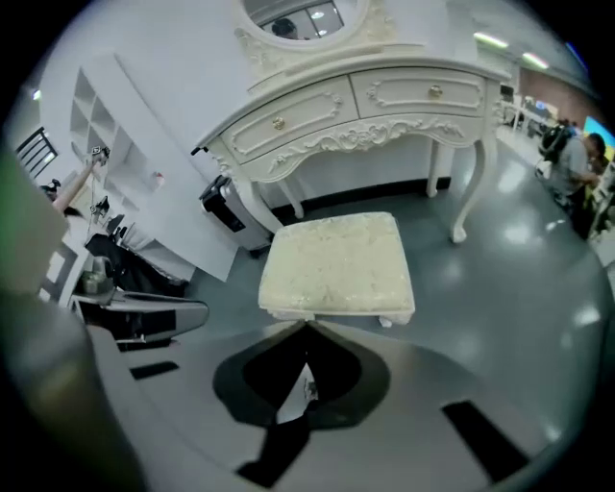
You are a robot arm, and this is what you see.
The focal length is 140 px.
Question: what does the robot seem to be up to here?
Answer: Unclear, maybe approaching the vanity seat

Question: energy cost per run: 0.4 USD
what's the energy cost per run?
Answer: 0.4 USD

Question: How far is the point at (259, 246) away from the point seen at (336, 265)? Report lengths in cm. Digits only.
Answer: 71.9

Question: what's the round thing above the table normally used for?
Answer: It's a mirror, used for looking at your reflection.

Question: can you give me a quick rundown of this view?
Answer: A wide fisheye view of an indoor room with a grey floor, showing an ornate white vanity table with a mirror and a cushioned seat in front of it. There are white shelves on the left and people near desks on the right. Part of the gripper fills the bottom of the frame.

